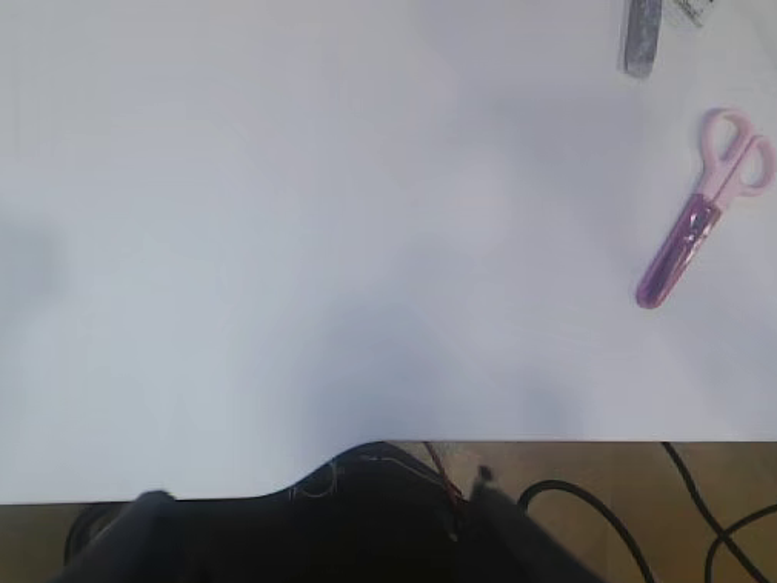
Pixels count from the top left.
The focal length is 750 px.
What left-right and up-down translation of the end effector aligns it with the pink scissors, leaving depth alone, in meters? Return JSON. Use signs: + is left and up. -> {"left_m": -0.218, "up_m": 0.004}
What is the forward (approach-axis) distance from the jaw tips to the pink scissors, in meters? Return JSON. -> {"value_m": 0.319}
